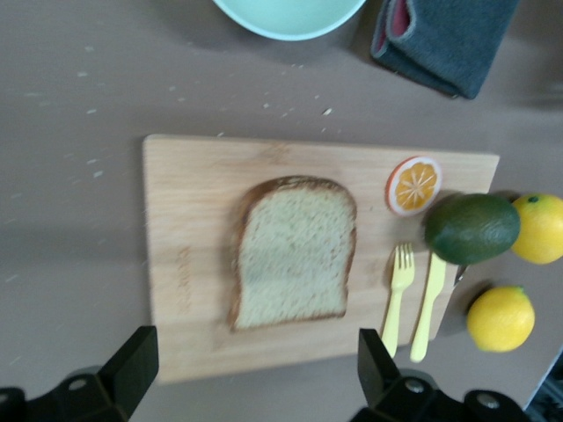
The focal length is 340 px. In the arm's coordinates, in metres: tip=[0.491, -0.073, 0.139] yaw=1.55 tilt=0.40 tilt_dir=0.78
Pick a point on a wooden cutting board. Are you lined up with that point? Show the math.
Wooden cutting board: pixel (198, 176)
Where the gripper would land: (222, 227)
Gap right in the image ~ -0.016 m
Gap up in the image ~ 0.046 m
Image right, in the arm's axes = (cos(yaw), sin(yaw)) = (cos(1.55), sin(1.55)) = (0.021, 1.000)
Image up, in the arm's axes = (-sin(yaw), cos(yaw)) = (-1.000, 0.021)
Move = gap right * image right + gap up * image up = -0.016 * (0.021, 1.000) + 0.046 * (-1.000, 0.021) = (-0.046, -0.015) m
New position = tip + move = (0.491, -0.073) + (-0.046, -0.015) = (0.445, -0.088) m
Distance to move = sqrt((-0.046)**2 + (-0.015)**2) = 0.048 m
Lined up (within 0.02 m)? 0.048 >= 0.02, so no
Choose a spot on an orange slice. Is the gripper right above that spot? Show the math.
Orange slice: pixel (415, 182)
Where the gripper would land: (222, 227)
Gap right in the image ~ 0.177 m
Gap up in the image ~ 0.024 m
Image right, in the arm's axes = (cos(yaw), sin(yaw)) = (cos(1.55), sin(1.55)) = (0.021, 1.000)
Image up, in the arm's axes = (-sin(yaw), cos(yaw)) = (-1.000, 0.021)
Move = gap right * image right + gap up * image up = 0.177 * (0.021, 1.000) + 0.024 * (-1.000, 0.021) = (-0.020, 0.178) m
New position = tip + move = (0.491, -0.073) + (-0.020, 0.178) = (0.471, 0.105) m
Distance to move = sqrt((-0.020)**2 + 0.178**2) = 0.179 m
Lined up (within 0.02 m)? 0.179 >= 0.02, so no
